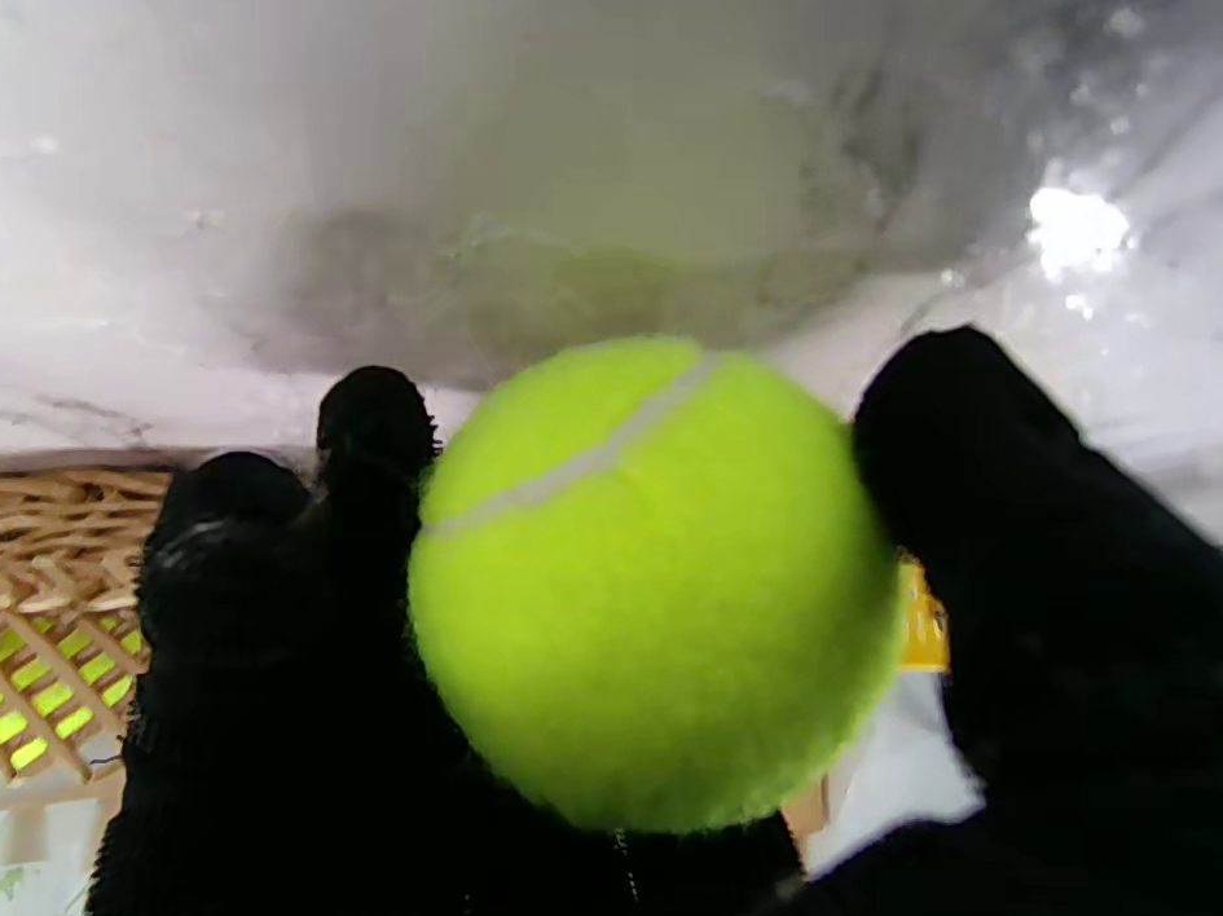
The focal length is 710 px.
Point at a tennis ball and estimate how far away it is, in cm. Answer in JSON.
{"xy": [649, 584], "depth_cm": 7.7}
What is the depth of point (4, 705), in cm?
15.2
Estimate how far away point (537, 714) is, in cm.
8.0
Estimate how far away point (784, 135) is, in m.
0.072
